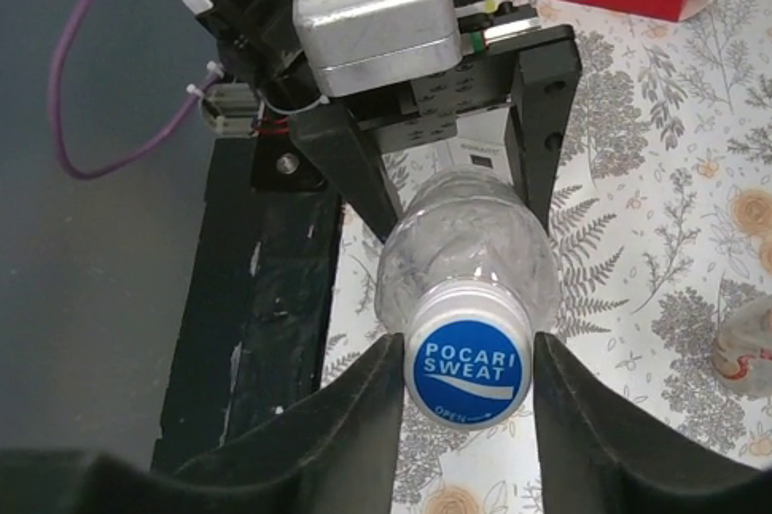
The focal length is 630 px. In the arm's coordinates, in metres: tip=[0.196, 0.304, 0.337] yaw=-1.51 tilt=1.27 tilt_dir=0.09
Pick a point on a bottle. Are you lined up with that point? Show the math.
Bottle: at (486, 296)
Spot straight below the gripper: (469, 348)
Gap right in the image ≈ 0.004 m
Gap up in the image ≈ 0.011 m
Image right, in the arm's axes = (cos(yaw), sin(yaw)) = (cos(-1.51), sin(-1.51)) = (0.061, -0.998)
Image up, in the arm's axes = (-sin(yaw), cos(yaw)) = (0.998, 0.061)
Move = gap right · image right + gap up · image up = 0.004 · (0.061, -0.998) + 0.011 · (0.998, 0.061) = (0.011, -0.003) m
New position = tip + move = (0.196, 0.304) + (0.011, -0.003) = (0.207, 0.301) m
Length of the move = √(0.011² + (-0.003)²) = 0.011 m
Lined up (within 0.02 m)? 0.011 < 0.02, so yes
